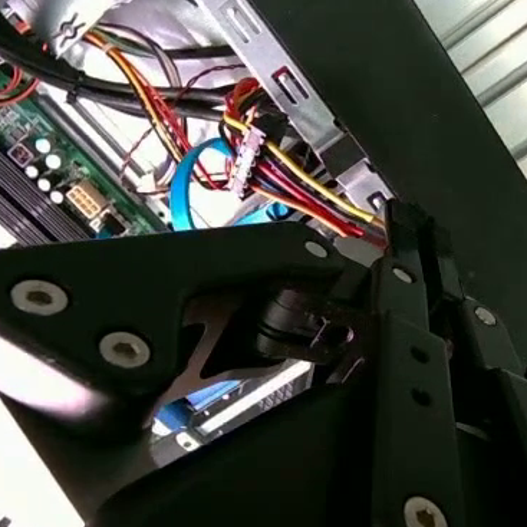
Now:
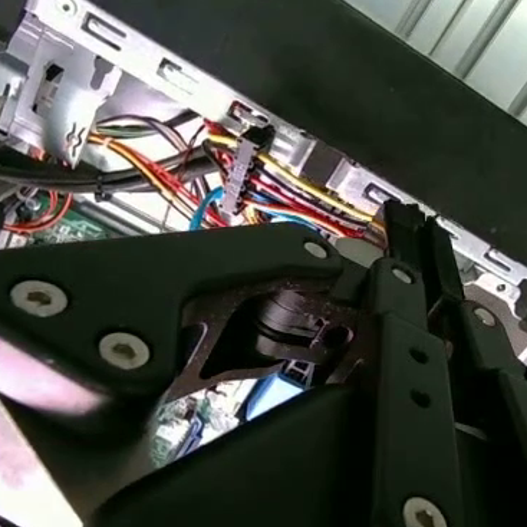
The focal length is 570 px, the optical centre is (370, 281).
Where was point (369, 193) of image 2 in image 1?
[374, 200]
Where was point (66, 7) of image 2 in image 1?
out of view
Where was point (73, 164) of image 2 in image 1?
[58, 54]
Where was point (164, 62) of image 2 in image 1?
[230, 1]
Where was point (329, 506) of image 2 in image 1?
on the gripper
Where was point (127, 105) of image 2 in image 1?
[130, 17]
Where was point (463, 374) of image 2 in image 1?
on the gripper
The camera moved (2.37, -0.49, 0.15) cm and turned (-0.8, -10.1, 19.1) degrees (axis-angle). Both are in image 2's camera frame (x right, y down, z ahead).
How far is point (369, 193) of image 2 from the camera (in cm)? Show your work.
Same point in image 1: (374, 200)
Lens distortion: small
Corrected for the turn = (374, 200) rotated by (0.8, 10.1, -19.1) degrees = (445, 177)
Parallax in x = 445 - 369 = 76 px
Pixels from centre = 445 - 370 = 75 px
Depth = (focal length · move right - pixels from centre · move ahead) / parallax = (570 · 2.37 - 75 · 0.15) / 76 = (1350.9 - 11.25) / 76 = 1339.65 / 76 = 17.6 cm
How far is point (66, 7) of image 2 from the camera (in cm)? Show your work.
Same point in image 1: out of view, so can't triangulate
Estimated depth ≈ 15.1 cm
